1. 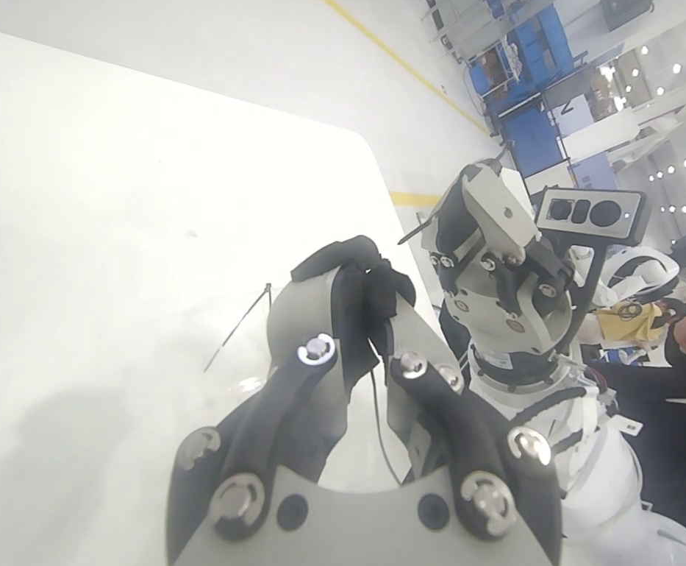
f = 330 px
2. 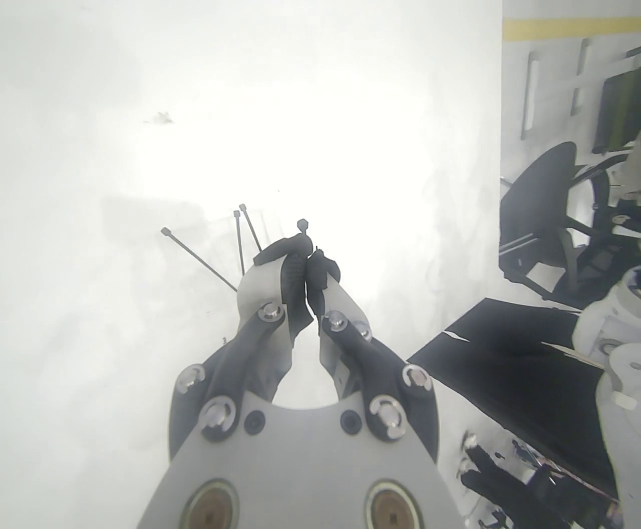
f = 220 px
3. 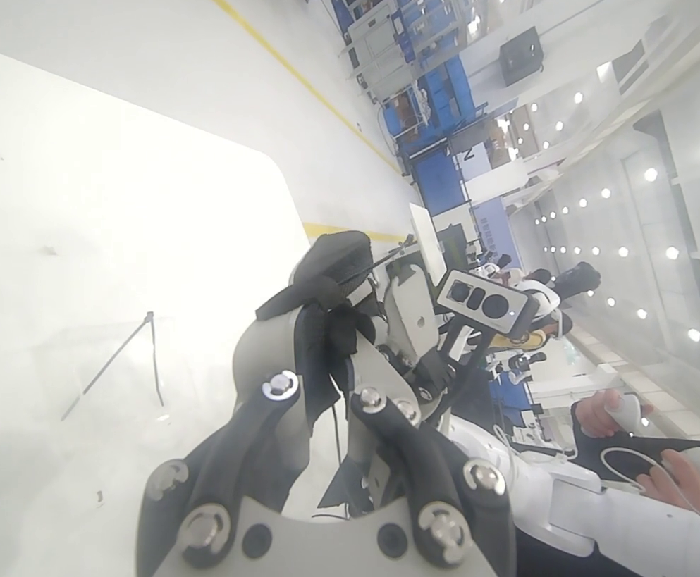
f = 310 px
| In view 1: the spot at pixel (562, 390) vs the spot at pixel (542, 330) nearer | The spot at pixel (542, 330) |
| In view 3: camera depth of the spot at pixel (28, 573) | 18 cm |
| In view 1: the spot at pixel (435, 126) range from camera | 339 cm |
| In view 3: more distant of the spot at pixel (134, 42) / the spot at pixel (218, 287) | The spot at pixel (134, 42) |
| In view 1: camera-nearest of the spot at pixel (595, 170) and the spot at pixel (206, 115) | The spot at pixel (206, 115) |
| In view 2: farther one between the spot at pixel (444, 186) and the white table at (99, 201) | The spot at pixel (444, 186) |
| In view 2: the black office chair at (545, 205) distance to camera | 84 cm |
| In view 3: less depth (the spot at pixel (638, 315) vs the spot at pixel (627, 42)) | The spot at pixel (627, 42) |
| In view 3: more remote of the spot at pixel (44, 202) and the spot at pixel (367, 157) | The spot at pixel (367, 157) |
